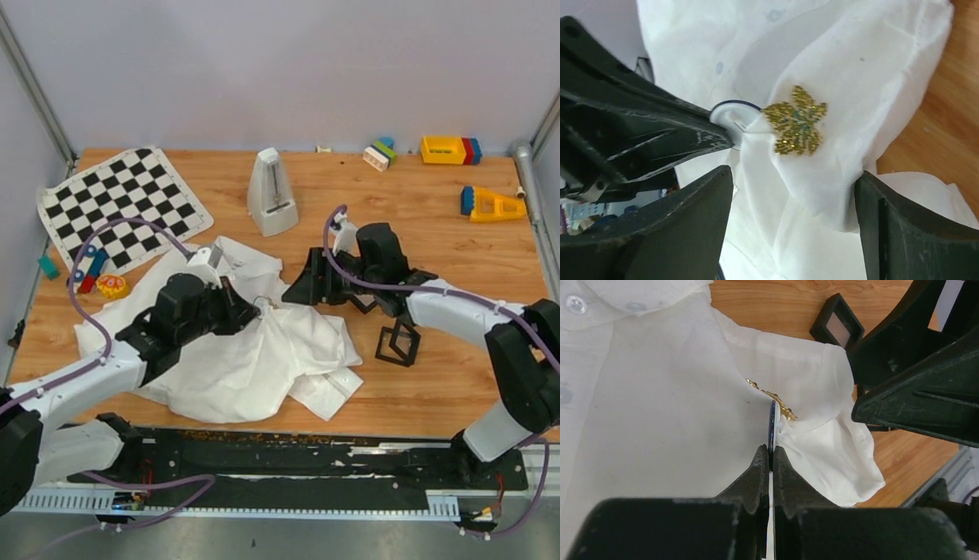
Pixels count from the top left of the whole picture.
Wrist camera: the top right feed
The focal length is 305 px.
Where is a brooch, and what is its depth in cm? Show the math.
Location: (794, 130)
Edge pixels: (766, 120), (820, 120)
Span in the image = 820 - 766 = 54 px
True span ~ 3.1 cm
Distance = focal length * true span / span in the image = 305 * 3.1 / 54 = 17.5 cm
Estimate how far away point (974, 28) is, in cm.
18.7
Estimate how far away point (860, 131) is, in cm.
16.4
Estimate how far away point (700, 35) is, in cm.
34.4
